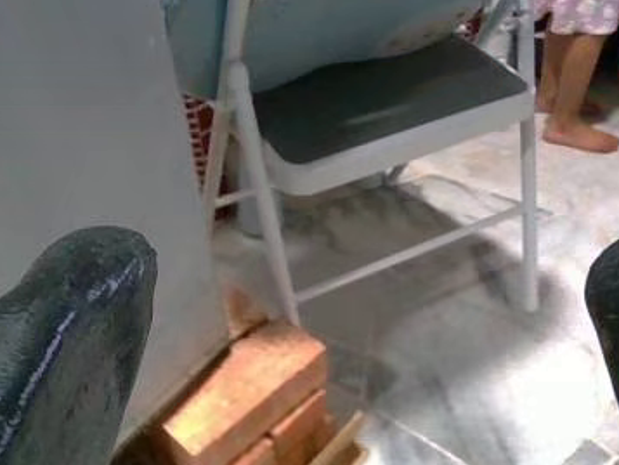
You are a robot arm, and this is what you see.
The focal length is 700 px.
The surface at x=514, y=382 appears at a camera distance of 0.989 metres.
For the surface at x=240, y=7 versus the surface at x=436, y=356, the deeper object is the surface at x=436, y=356.
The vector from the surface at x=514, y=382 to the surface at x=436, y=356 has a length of 0.116 metres.
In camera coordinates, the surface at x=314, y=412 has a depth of 0.857 metres.
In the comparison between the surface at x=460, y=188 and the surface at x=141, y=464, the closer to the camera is the surface at x=141, y=464.
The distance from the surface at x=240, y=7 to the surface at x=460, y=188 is 0.738 metres.
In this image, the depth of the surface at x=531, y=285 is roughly 1.058 metres.
